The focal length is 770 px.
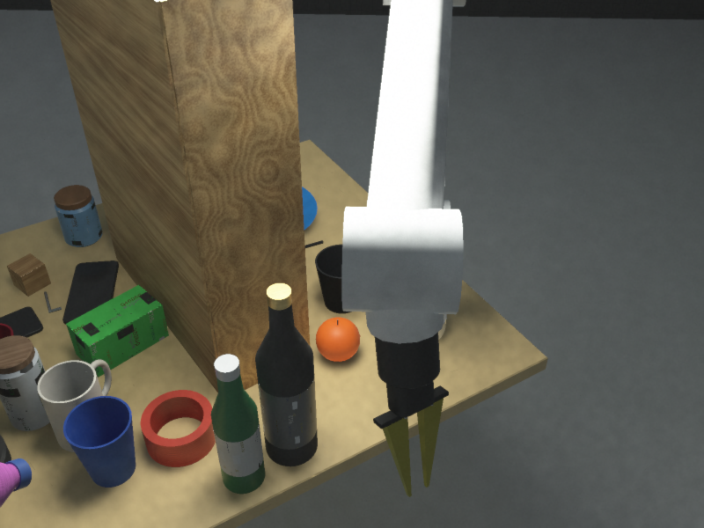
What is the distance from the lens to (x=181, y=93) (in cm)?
85.8

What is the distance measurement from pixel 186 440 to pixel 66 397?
208 millimetres

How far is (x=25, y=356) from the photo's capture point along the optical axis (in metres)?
1.07

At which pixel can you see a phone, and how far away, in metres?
[91,288], 1.374 metres

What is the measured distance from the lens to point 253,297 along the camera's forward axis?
110.3 cm

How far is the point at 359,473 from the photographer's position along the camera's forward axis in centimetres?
196.8

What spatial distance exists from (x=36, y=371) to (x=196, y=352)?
0.24m

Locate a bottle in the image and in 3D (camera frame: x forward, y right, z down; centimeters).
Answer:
(286, 385), at (98.2, -8.4, 15.5)

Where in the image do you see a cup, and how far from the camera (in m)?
[98,430], 1.081 m

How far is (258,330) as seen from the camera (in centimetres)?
114.6

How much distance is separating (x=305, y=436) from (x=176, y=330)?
332 mm

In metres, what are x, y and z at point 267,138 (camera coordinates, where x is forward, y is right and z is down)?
(0.963, -0.106, -0.157)

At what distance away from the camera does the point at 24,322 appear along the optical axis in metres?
1.31

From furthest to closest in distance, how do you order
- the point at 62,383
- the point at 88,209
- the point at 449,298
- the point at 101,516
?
1. the point at 88,209
2. the point at 62,383
3. the point at 101,516
4. the point at 449,298

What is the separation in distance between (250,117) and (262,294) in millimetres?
285

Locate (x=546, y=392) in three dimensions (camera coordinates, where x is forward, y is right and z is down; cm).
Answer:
(217.1, 55.1, 36.4)

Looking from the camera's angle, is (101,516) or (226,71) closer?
(226,71)

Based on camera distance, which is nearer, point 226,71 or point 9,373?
point 226,71

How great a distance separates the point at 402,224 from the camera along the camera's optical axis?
70.6 centimetres

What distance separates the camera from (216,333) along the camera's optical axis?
1098mm
